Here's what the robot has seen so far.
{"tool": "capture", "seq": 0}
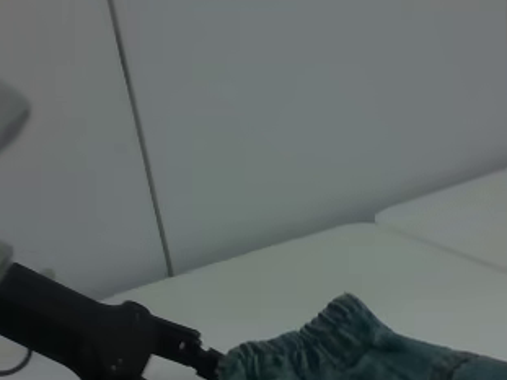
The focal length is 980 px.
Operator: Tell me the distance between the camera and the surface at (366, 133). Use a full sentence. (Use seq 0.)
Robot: The estimated depth of the surface at (366, 133) from the camera is 89.3cm.
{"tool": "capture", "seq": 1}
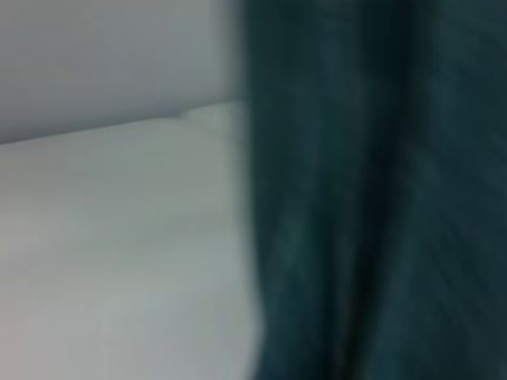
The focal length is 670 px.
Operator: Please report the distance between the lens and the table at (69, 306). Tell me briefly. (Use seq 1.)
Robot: The table at (69, 306) appears at a camera distance of 37.1cm.
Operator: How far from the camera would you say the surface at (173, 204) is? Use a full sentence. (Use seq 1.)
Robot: The picture puts the surface at (173, 204) at a depth of 50.4cm.
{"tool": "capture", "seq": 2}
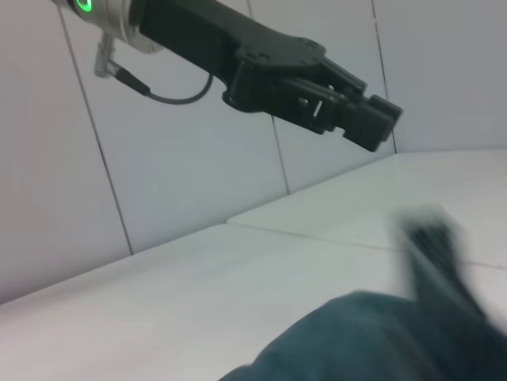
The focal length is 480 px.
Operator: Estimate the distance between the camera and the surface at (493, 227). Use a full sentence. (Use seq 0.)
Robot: The picture puts the surface at (493, 227) at a depth of 83.1cm.
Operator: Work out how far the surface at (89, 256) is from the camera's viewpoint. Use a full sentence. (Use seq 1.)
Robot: The picture puts the surface at (89, 256) at a depth of 42.6cm.
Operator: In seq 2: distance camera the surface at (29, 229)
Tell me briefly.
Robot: The depth of the surface at (29, 229) is 76.2cm.
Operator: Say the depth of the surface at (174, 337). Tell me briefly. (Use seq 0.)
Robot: The camera depth at the surface at (174, 337) is 56.7cm.
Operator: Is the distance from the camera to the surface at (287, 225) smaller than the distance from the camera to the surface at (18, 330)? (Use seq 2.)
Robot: No
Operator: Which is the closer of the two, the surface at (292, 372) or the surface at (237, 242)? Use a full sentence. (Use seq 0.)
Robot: In the depth comparison of the surface at (292, 372) and the surface at (237, 242), the closer one is the surface at (292, 372).
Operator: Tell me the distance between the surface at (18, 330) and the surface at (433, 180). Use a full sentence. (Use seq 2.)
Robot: Measured in 3D, the distance from the surface at (18, 330) to the surface at (433, 180) is 75.9cm.
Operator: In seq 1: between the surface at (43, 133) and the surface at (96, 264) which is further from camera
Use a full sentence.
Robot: Ranking the surface at (43, 133) and the surface at (96, 264) by depth, the farther comes out as the surface at (43, 133).
